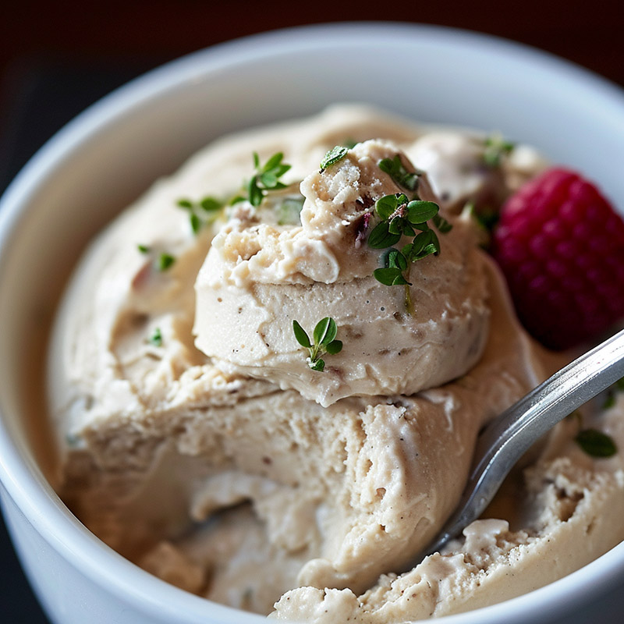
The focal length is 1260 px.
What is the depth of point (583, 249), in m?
0.235
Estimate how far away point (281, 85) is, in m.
0.290
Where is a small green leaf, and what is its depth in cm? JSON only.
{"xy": [596, 443], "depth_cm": 21.7}
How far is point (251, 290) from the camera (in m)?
0.203
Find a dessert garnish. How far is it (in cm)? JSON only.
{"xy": [319, 342], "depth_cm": 19.8}
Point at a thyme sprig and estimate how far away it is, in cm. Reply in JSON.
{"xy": [399, 227], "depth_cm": 19.8}
